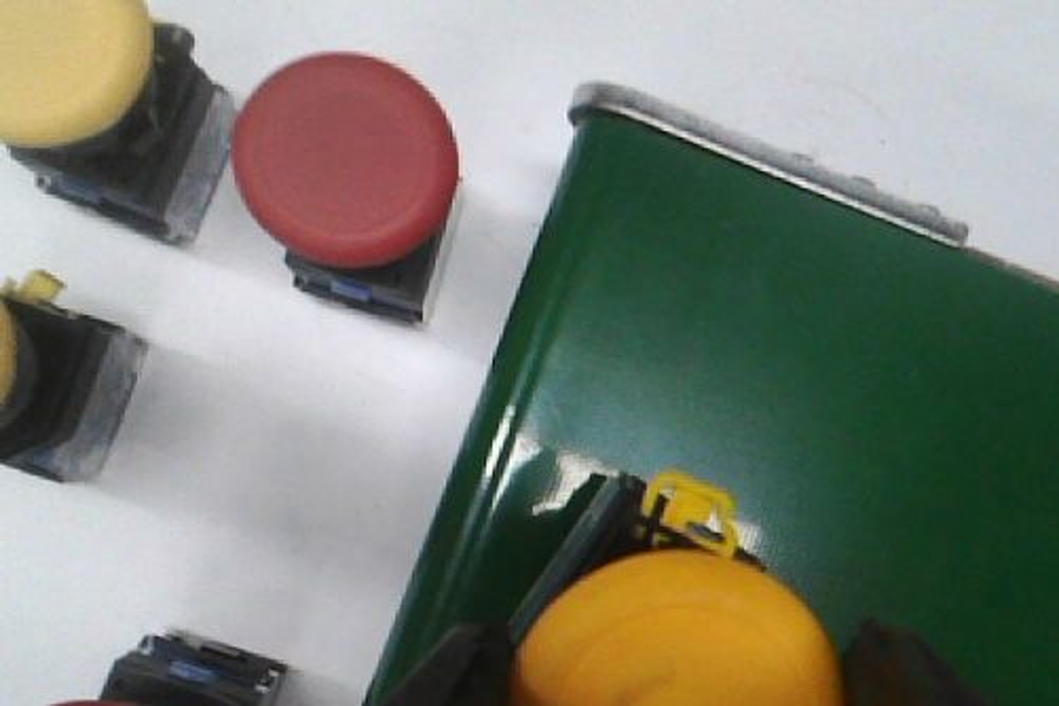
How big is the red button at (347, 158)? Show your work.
Actual size: about 3.8 cm
Edge pixels: (272, 234), (421, 84)
Apparent size = sqrt((421 - 272)^2 + (234 - 84)^2) = 211 px
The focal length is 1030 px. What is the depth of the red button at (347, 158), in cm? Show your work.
Distance = focal length * actual size / apparent size = 1030 * 3.8 / 211 = 18.5 cm
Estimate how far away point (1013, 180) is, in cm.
28.7
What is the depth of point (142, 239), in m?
0.25
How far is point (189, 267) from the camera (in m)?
0.25
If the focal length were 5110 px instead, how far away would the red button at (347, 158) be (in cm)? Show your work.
Distance = focal length * actual size / apparent size = 5110 * 3.8 / 211 = 92.0 cm
